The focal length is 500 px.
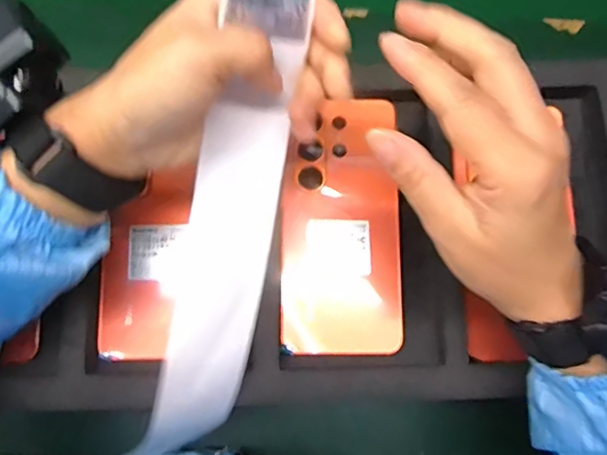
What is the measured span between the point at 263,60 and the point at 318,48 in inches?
1.45

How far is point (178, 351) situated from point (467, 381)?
0.573ft

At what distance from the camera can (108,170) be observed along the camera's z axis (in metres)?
0.236

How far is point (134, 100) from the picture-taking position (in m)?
0.212

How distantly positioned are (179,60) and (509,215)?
0.146 meters

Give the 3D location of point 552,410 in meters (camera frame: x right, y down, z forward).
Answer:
(0.123, 0.090, 0.248)

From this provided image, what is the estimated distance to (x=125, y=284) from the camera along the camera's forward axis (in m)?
0.323

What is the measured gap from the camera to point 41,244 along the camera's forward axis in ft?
0.792

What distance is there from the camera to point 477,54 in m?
0.200

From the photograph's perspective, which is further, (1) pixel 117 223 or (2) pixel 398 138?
(1) pixel 117 223

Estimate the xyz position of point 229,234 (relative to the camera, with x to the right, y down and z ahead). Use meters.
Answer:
(-0.040, 0.004, 0.273)

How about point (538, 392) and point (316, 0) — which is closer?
point (316, 0)

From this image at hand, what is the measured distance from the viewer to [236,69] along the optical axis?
0.214m

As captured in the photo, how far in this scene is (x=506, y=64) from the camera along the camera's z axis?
198mm

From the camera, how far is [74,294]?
0.312 m

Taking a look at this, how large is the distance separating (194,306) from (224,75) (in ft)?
0.408

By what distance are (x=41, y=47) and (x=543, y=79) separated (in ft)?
1.014

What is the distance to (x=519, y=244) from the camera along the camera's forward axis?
8.04 inches

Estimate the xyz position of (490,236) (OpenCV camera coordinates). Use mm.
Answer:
(76, 4, 205)

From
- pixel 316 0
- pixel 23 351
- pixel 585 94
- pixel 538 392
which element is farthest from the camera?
pixel 585 94

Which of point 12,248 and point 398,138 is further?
point 12,248

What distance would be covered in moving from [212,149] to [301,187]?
3.43 inches

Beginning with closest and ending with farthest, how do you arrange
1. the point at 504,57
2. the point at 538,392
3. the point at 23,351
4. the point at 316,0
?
the point at 504,57
the point at 316,0
the point at 538,392
the point at 23,351
